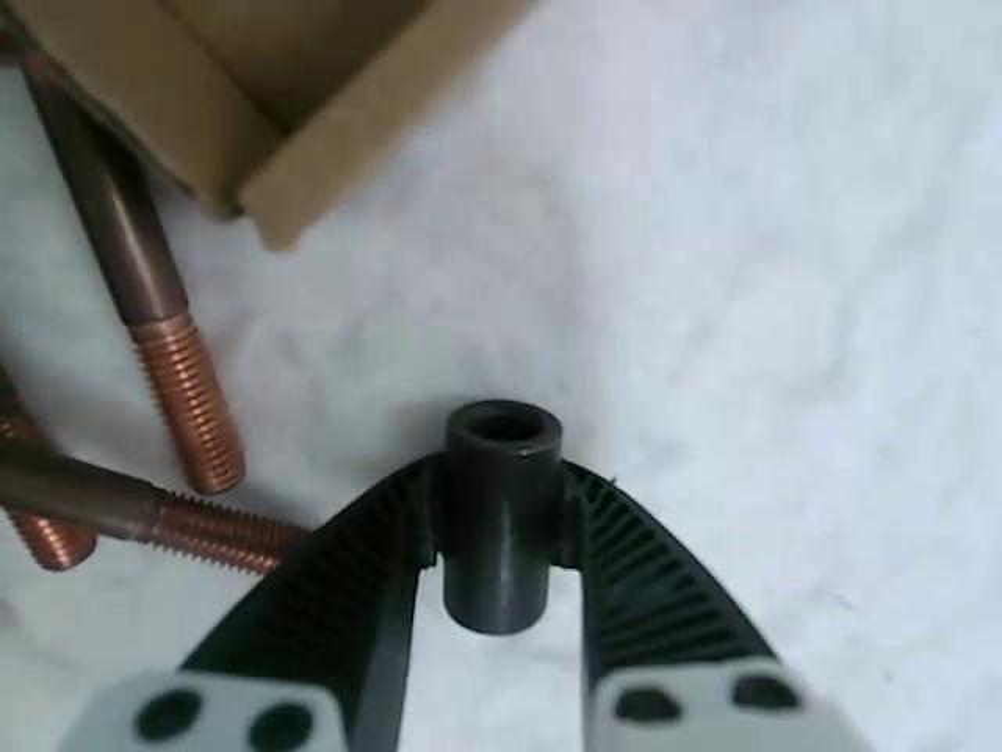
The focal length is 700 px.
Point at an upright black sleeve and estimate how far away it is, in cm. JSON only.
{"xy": [501, 517], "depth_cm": 11.1}
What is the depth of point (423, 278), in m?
0.11
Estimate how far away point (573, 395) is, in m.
0.12
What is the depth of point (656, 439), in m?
0.12
